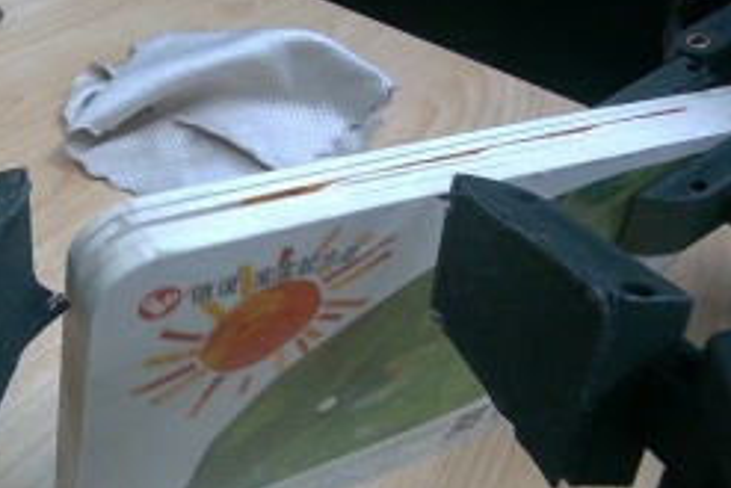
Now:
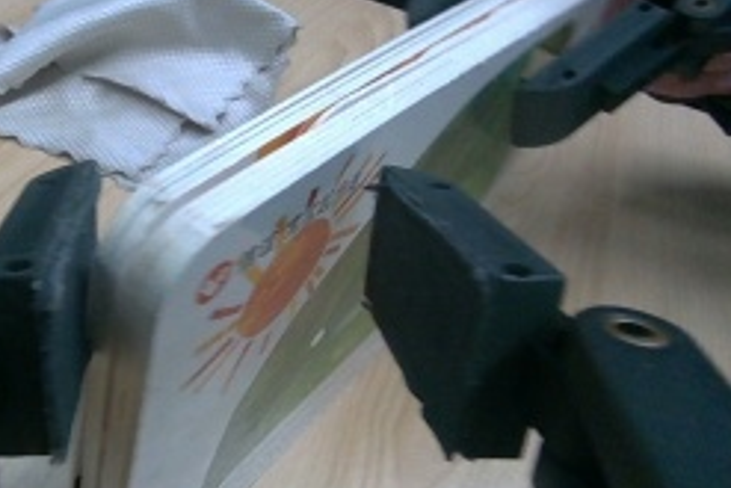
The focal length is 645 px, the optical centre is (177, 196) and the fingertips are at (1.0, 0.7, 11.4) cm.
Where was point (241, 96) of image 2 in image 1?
[330, 153]
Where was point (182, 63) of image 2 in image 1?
[273, 115]
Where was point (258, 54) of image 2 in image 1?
[351, 112]
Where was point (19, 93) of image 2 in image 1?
[112, 134]
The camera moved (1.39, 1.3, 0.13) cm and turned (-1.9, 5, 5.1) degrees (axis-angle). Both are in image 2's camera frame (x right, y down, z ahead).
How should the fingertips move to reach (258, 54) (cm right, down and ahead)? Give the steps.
Same point in image 1: (351, 112)
Lens distortion: small
With the camera's turn undone = (351, 112) rotated by (1.9, -5, -5.1) degrees = (284, 79)
Parallax in x = 284 - 258 = 26 px
Pixels from centre = 284 - 177 = 107 px
Depth = (focal length * move right - pixels from centre * move ahead) / parallax = (645 * 1.39 - 107 * 0.13) / 26 = (896.55 - 13.91) / 26 = 882.64 / 26 = 33.9 cm
Right of the camera = (x - centre x) * depth / focal length = (258 - 177) * 33.9 / 645 = 4.3 cm
Down from the camera = (y - centre y) * depth / focal length = (54 - 196) * 33.9 / 645 = -7.5 cm
Offset = (right, down, depth) - fingertips = (4.3, -7.5, 33.9) - (1.0, 0.7, 11.4) = (3.3, -8.2, 22.5) cm
Is that point where the fingertips would close? no
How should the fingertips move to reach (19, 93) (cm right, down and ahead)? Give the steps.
Same point in image 1: (112, 134)
Lens distortion: small
With the camera's turn undone = (112, 134) rotated by (1.9, -5, -5.1) degrees = (48, 120)
Parallax in x = 48 - 19 = 29 px
Pixels from centre = 48 - 177 = -129 px
Depth = (focal length * move right - pixels from centre * move ahead) / parallax = (645 * 1.39 - (-129) * 0.13) / 29 = (896.55 - (-16.77)) / 29 = 913.32 / 29 = 31.5 cm
Right of the camera = (x - centre x) * depth / focal length = (19 - 177) * 31.5 / 645 = -7.7 cm
Down from the camera = (y - centre y) * depth / focal length = (93 - 196) * 31.5 / 645 = -5.0 cm
Offset = (right, down, depth) - fingertips = (-7.7, -5.0, 31.5) - (1.0, 0.7, 11.4) = (-8.7, -5.7, 20.1) cm
Is that point where the fingertips would close? no
